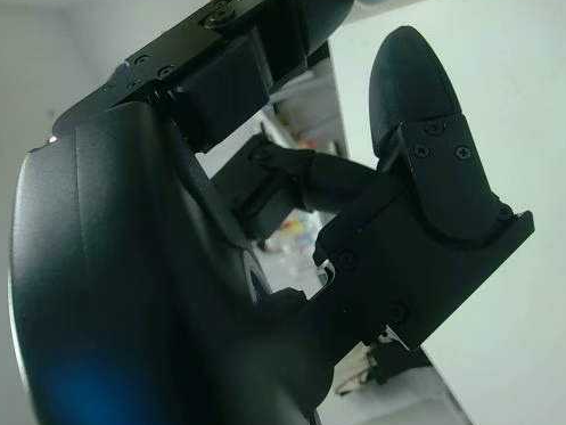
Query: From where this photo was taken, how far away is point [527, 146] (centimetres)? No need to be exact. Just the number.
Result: 22
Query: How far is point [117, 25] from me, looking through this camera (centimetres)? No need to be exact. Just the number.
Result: 346
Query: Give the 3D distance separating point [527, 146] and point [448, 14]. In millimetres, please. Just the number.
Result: 108
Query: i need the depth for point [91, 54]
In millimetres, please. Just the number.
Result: 3501
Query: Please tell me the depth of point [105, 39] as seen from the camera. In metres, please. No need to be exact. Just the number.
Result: 3.48
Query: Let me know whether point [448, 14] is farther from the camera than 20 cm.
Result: Yes.
